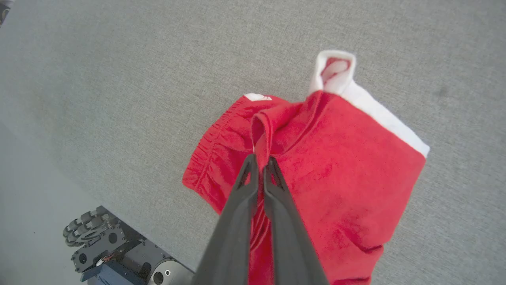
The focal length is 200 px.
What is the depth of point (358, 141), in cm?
14.4
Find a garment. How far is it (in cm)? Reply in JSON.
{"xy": [350, 153], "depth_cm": 14.3}
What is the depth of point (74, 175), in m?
0.249
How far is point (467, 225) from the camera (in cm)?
15.4
